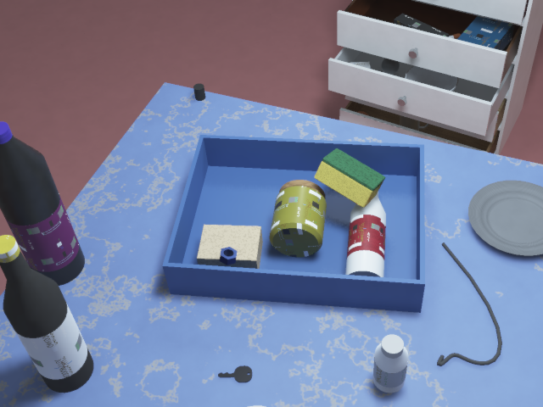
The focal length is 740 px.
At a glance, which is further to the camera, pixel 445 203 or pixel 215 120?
pixel 215 120

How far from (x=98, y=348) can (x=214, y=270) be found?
214 mm

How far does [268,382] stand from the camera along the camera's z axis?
3.565 feet

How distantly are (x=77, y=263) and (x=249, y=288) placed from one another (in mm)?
297

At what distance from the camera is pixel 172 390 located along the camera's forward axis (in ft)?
3.570

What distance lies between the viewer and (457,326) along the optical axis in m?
1.131

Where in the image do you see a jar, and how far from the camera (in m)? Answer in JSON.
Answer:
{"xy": [299, 219], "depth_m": 1.178}

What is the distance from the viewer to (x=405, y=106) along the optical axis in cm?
218.7

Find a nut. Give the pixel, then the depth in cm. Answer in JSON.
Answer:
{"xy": [227, 259], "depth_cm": 116.4}

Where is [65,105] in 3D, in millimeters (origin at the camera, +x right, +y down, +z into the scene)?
(-762, -363, 2752)

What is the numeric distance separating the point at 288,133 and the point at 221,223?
25.6 centimetres

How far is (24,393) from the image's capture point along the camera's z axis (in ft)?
3.611

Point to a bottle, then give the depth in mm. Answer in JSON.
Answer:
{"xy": [390, 364], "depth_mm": 1013}

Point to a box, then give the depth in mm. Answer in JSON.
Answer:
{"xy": [232, 238], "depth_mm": 1216}

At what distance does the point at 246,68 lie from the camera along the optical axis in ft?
9.302

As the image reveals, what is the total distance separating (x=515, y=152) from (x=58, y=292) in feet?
6.040

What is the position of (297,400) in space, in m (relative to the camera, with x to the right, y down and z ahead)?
(0.037, 0.283, 1.065)

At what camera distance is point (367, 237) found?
117.7cm

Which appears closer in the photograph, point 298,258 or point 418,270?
point 418,270

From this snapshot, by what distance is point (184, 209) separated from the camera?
1.236m

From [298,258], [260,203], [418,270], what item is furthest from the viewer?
[260,203]
